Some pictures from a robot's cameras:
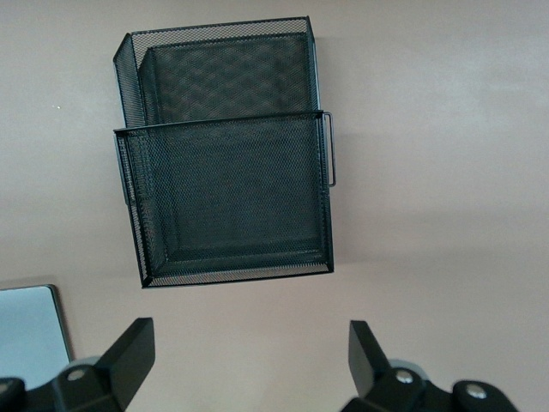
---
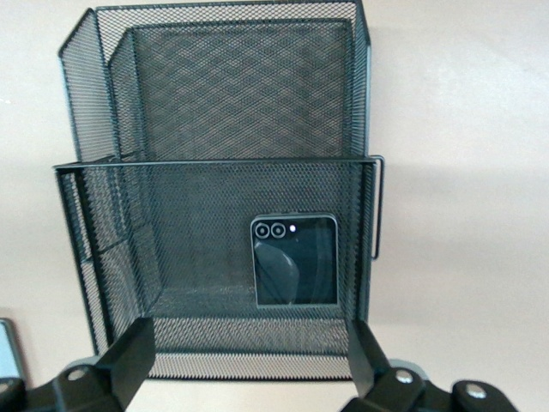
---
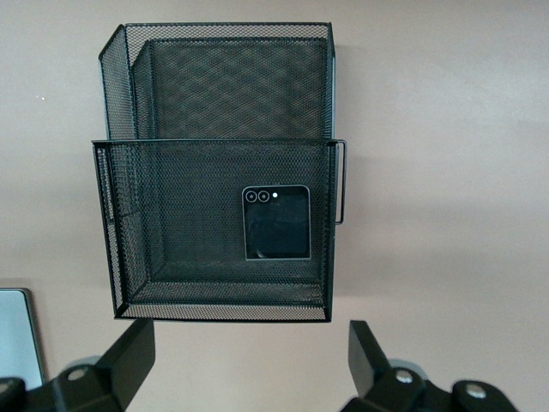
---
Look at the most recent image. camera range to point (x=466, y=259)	504 millimetres
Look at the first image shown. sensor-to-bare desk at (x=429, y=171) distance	544 millimetres
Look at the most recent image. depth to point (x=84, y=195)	502 millimetres
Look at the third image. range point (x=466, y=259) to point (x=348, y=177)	223 millimetres
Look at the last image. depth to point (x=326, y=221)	370 millimetres
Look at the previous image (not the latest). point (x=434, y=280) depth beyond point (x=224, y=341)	88 millimetres
